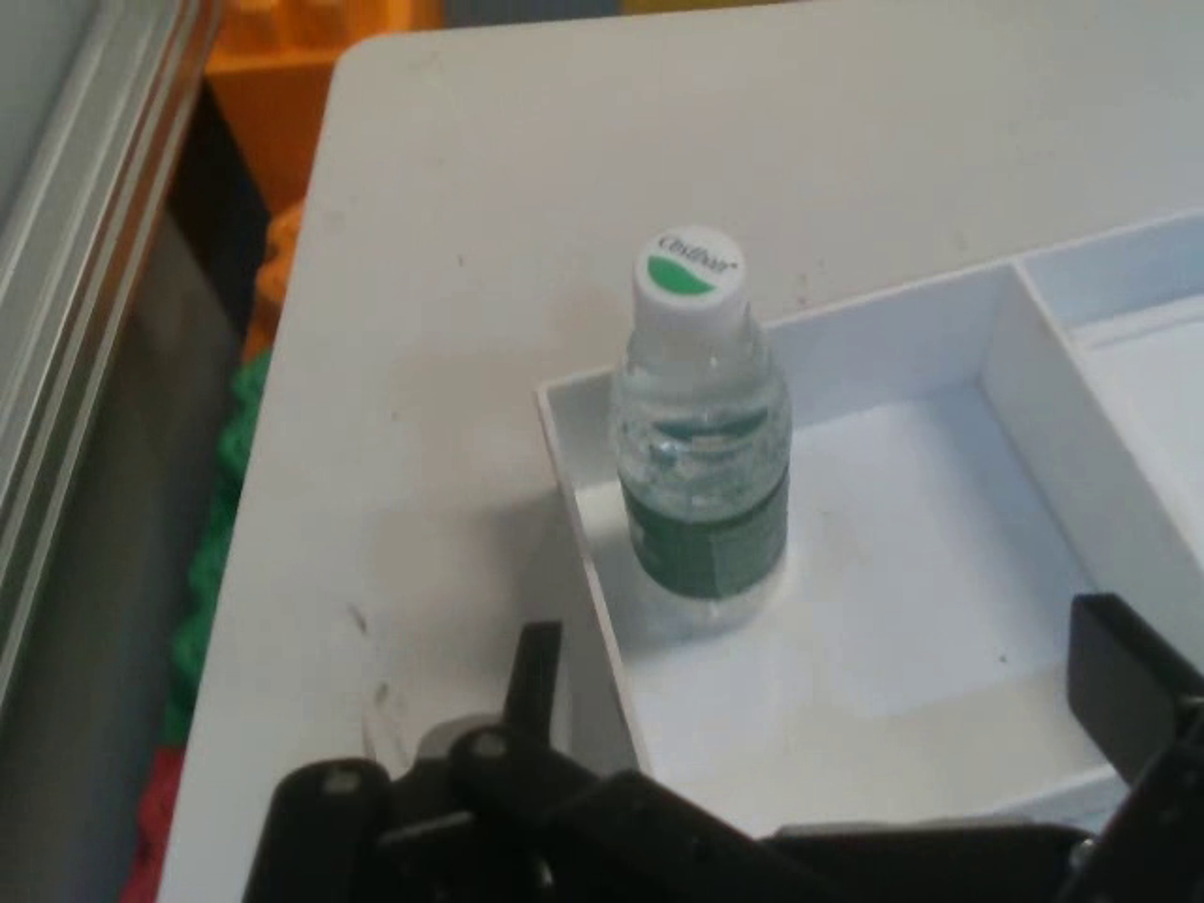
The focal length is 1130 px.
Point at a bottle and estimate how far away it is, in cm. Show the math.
Pixel: (708, 473)
Endpoints: (610, 425), (791, 425)
Size in the image = 791 - 610 = 181 px
Real size ≈ 5.8 cm
Distance from the camera = focal length × real size / size in the image = 1130 × 5.8 / 181 = 36.2 cm
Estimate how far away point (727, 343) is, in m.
0.322
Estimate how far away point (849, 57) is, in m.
0.641
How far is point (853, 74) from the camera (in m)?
0.633
